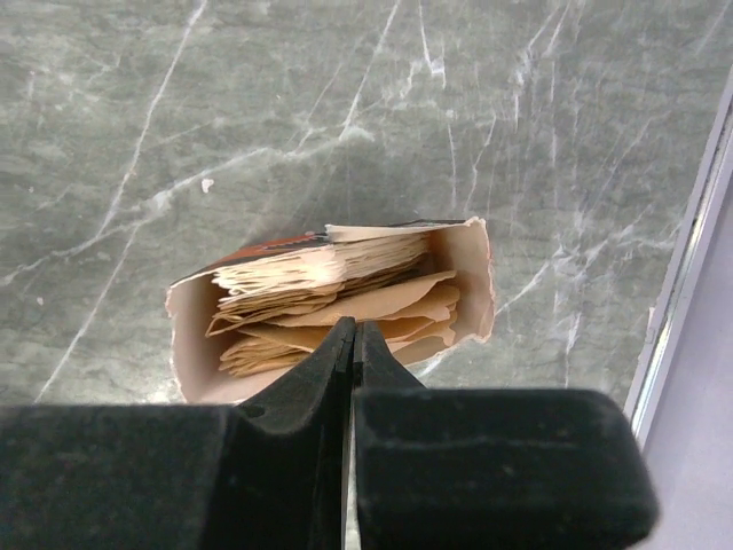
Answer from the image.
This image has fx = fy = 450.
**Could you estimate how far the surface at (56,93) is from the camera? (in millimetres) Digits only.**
290

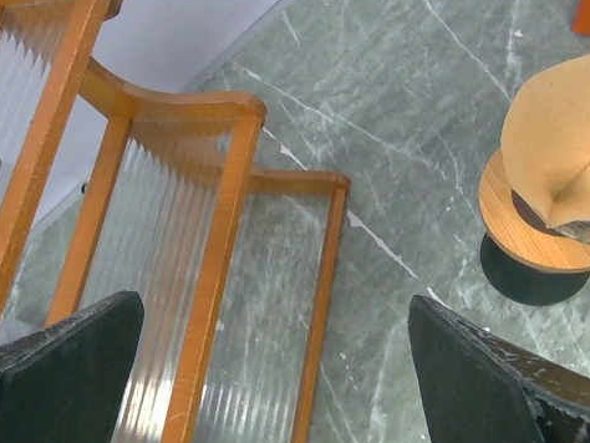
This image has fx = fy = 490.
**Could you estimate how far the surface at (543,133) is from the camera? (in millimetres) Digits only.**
257

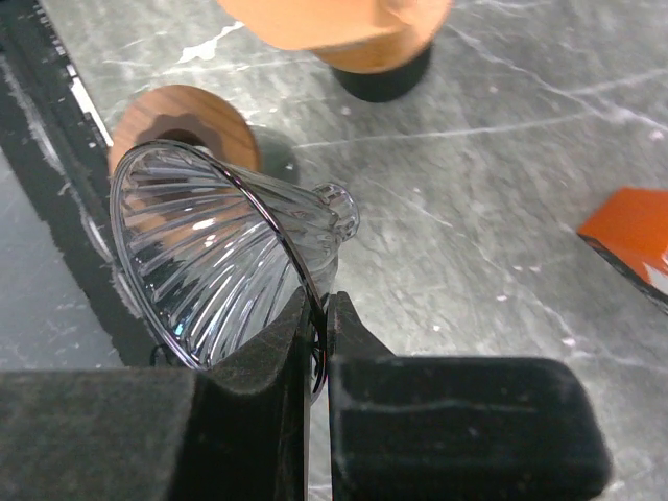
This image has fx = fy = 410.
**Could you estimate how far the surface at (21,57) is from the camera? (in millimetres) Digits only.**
411

